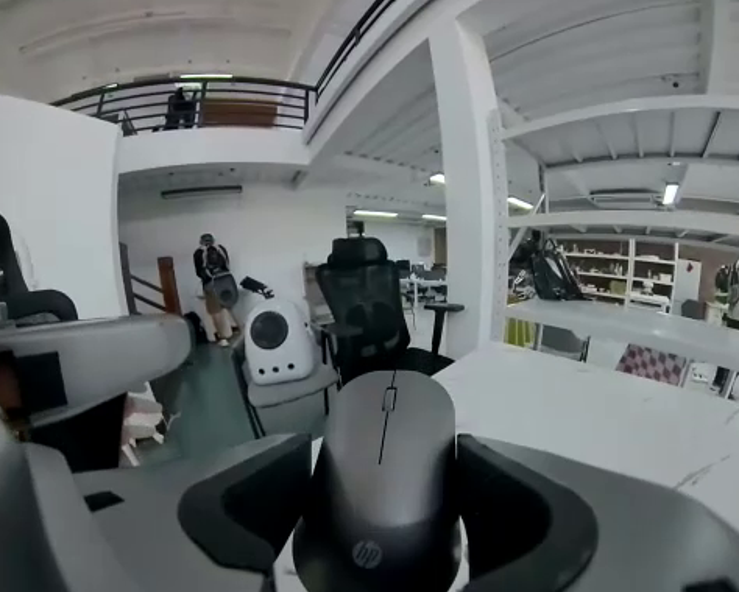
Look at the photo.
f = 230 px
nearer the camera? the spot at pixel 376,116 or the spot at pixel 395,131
The spot at pixel 376,116.
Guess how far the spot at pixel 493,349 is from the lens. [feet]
Roughly 1.6 feet.
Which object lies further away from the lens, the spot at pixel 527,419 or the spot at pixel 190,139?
The spot at pixel 190,139.
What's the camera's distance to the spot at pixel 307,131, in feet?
Roughly 8.2 feet.
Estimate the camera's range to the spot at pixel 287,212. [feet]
Roughly 12.5 feet.
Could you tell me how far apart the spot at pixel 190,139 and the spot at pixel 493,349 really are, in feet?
Roughly 11.1 feet.
